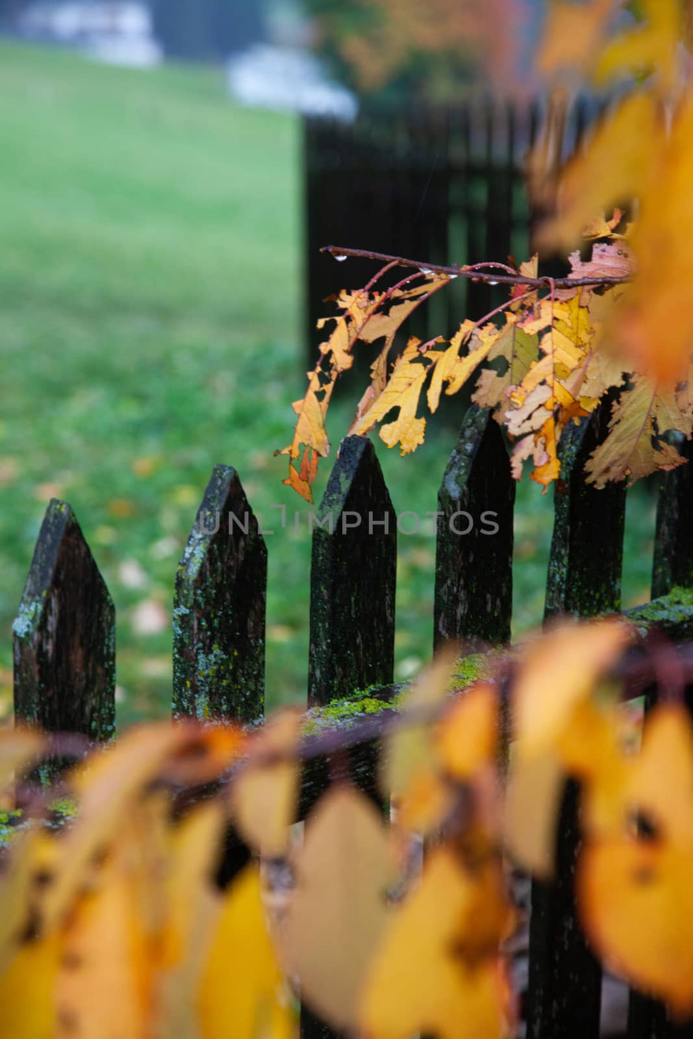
[request] Is the weathered wooden plank at (352, 578) small enough across to fit a 0.04 m opening?
[reply] no
[request] The thin branch at (469, 270) is how far from the camera?
[reply] 1.12 m
[request] What's the camera's distance to the weathered wooden plank at (352, 578)?
[reply] 1.28 m
